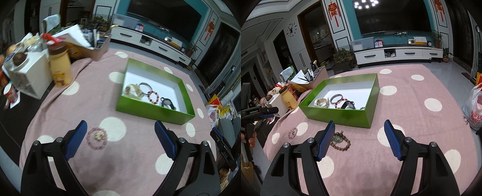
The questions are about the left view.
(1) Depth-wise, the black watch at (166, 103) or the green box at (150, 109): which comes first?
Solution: The green box.
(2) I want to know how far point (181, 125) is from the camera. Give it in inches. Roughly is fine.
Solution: 12 in.
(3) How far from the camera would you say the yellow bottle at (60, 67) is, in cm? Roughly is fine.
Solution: 22 cm.
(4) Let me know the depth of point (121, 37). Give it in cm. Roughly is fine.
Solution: 155 cm.
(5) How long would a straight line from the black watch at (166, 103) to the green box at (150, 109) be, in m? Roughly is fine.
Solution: 0.13 m.
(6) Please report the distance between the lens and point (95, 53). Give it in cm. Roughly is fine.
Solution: 37 cm.
